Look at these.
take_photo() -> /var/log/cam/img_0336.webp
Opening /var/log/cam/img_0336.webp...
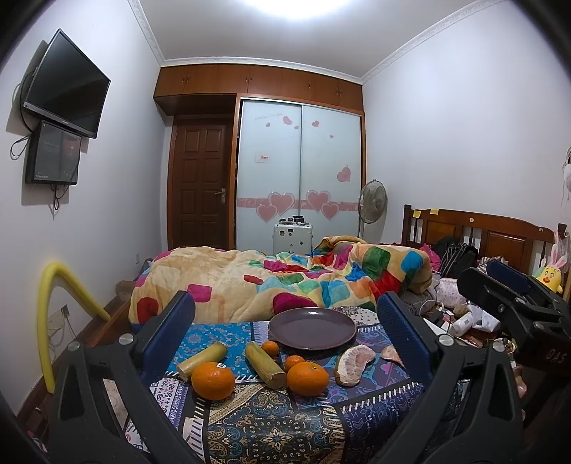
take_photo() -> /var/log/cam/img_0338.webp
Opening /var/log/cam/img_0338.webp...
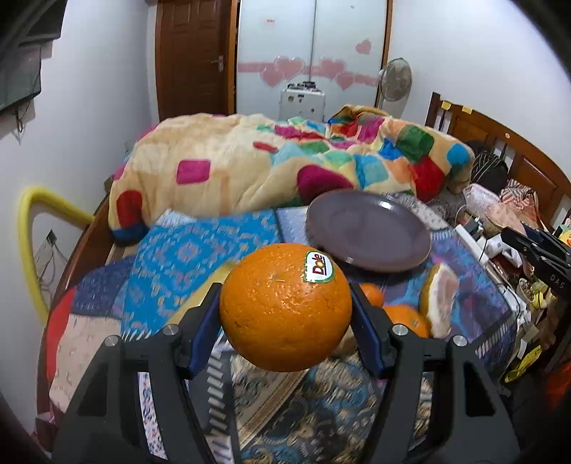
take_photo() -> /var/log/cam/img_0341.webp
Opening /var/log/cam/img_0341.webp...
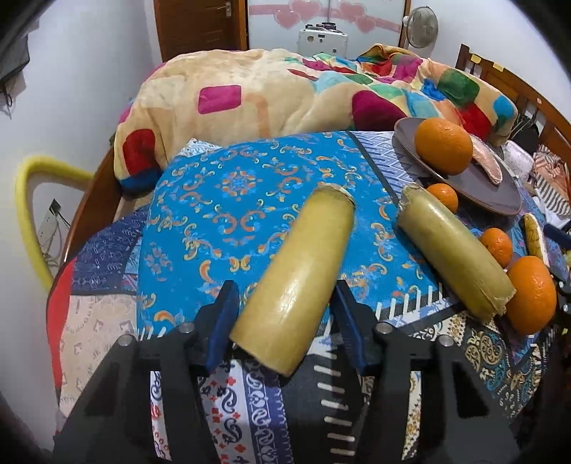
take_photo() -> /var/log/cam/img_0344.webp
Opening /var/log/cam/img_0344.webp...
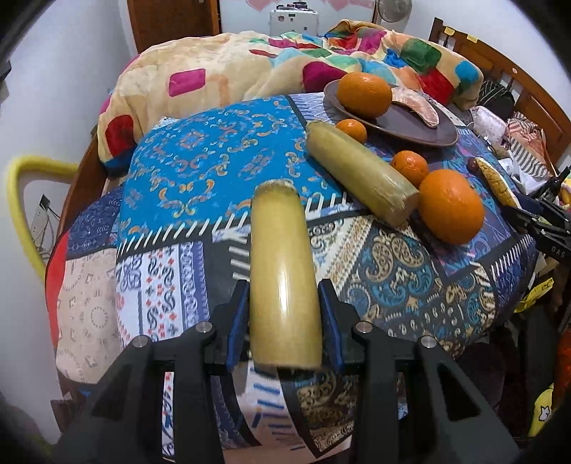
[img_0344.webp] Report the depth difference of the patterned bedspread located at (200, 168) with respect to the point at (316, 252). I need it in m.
~0.05 m
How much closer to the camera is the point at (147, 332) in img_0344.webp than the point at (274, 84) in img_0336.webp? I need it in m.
2.00 m
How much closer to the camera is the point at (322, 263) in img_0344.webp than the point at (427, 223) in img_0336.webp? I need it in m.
1.37 m
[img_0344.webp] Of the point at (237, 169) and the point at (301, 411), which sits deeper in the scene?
the point at (237, 169)
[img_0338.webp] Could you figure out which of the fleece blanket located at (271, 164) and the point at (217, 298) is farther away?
the fleece blanket located at (271, 164)
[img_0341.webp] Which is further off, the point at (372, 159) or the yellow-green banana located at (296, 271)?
the point at (372, 159)
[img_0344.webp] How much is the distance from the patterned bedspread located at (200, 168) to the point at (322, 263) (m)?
~0.14 m
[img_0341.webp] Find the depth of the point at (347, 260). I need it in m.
~0.14 m
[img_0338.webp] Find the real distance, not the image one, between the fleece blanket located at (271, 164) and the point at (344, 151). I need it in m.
~0.25 m
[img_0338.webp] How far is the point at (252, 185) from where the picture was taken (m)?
~0.51 m
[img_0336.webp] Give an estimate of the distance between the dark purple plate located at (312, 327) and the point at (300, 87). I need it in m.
~2.55 m
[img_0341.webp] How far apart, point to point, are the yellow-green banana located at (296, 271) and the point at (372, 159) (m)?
~0.16 m
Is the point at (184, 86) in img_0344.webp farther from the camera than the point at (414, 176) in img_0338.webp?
no
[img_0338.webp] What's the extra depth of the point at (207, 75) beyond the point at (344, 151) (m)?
~1.25 m
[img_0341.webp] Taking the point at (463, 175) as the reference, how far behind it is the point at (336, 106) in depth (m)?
~0.17 m
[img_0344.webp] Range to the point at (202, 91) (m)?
~0.38 m
